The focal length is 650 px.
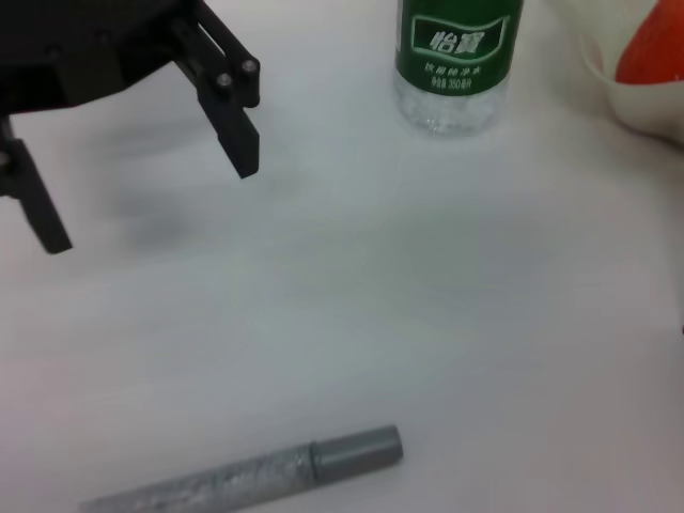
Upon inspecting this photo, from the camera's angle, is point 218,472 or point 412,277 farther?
point 412,277

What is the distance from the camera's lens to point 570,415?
0.820 ft

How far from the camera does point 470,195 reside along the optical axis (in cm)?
31.8

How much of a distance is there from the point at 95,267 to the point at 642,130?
10.93 inches

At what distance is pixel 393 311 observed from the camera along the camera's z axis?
0.279m

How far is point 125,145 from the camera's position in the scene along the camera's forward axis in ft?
1.126

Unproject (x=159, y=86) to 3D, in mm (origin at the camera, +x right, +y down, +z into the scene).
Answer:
(-108, -99, 372)

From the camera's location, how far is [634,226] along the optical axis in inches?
12.00

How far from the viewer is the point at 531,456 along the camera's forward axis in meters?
0.241

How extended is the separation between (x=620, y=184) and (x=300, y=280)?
0.164 meters

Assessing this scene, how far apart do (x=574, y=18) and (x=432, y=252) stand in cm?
13.4

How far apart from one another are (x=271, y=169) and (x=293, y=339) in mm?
101

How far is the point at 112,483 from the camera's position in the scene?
0.237m

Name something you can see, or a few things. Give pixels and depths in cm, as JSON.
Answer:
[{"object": "knife", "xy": [247, 477], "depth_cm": 22.5}, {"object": "bottle", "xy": [460, 63], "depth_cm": 30.3}]

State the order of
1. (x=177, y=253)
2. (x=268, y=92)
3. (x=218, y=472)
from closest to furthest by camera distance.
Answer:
(x=218, y=472)
(x=177, y=253)
(x=268, y=92)

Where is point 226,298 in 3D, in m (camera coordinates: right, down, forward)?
(-0.054, 0.018, 0.285)

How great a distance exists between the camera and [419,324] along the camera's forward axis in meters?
0.275

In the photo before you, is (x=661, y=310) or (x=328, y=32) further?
(x=328, y=32)
